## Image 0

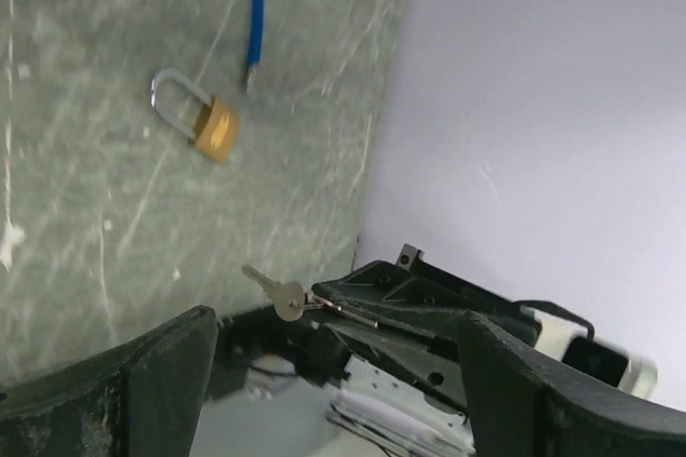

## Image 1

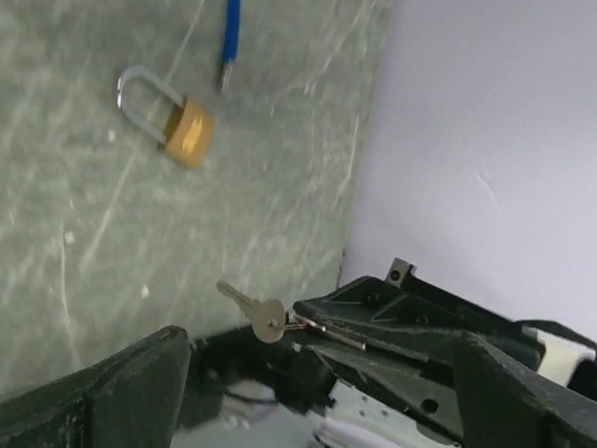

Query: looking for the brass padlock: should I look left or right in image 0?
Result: left
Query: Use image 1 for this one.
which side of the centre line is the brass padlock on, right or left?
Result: left
